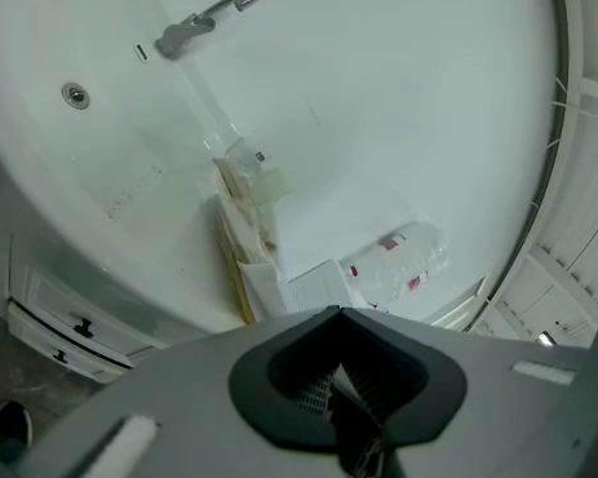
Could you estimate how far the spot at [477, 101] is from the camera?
45.8 centimeters
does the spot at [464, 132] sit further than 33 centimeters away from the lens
yep
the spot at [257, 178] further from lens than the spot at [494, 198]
nope
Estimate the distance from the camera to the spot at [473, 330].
338.6 centimeters
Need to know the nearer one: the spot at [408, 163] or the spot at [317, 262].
the spot at [408, 163]
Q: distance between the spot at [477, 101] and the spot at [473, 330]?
531.1 centimeters
